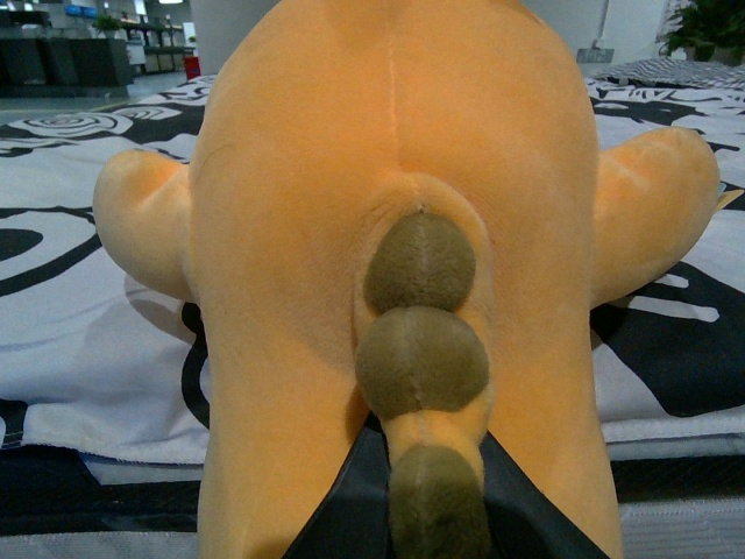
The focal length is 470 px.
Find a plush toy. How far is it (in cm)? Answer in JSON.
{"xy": [397, 227], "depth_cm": 7.6}
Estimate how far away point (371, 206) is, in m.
0.083
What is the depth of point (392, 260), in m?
0.073
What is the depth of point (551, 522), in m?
0.061
